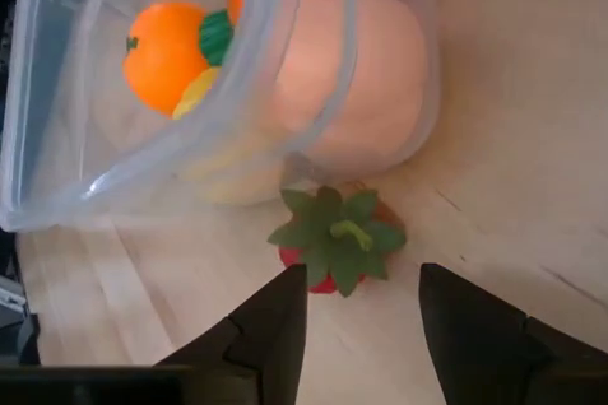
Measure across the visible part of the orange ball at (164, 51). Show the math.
Real size ≈ 4.6 cm
Edges: (135, 91), (198, 8)
Size in pixels = √((198 − 135)² + (91 − 8)²) = 104 px
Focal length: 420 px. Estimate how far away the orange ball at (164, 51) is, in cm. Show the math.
Depth = focal length × real size ÷ size in pixels = 420 × 4.6 ÷ 104 = 18.6 cm
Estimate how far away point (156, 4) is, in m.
0.18
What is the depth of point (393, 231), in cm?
13.9
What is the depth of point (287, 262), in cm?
15.2
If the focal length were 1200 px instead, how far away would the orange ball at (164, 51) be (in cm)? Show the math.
Depth = focal length × real size ÷ size in pixels = 1200 × 4.6 ÷ 104 = 53.1 cm
